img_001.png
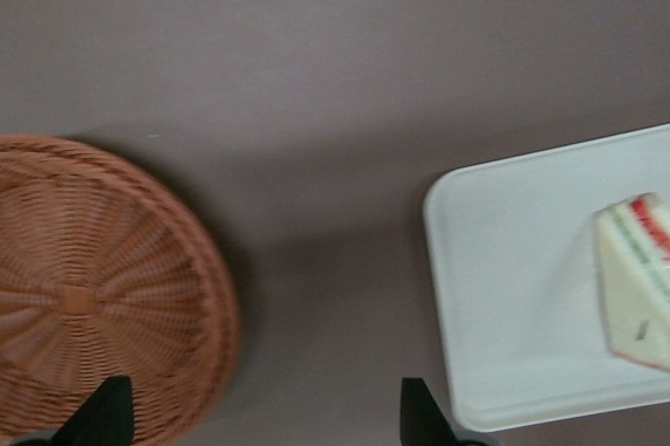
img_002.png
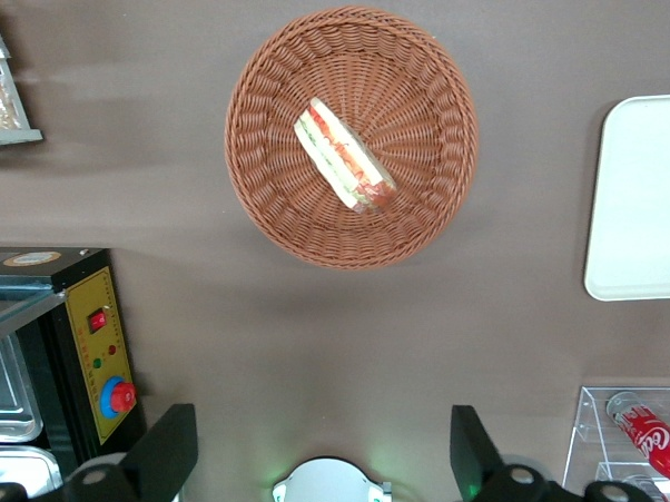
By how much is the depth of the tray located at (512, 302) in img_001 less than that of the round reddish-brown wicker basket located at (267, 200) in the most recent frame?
5.3 in.
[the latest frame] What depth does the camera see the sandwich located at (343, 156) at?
18.1 in.
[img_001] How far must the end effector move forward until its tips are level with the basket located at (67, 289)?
9.4 in.
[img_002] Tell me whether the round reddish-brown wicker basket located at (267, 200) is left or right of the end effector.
Left.
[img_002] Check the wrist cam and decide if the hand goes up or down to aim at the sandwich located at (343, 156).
Up.
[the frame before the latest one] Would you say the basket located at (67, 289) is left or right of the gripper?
Left.
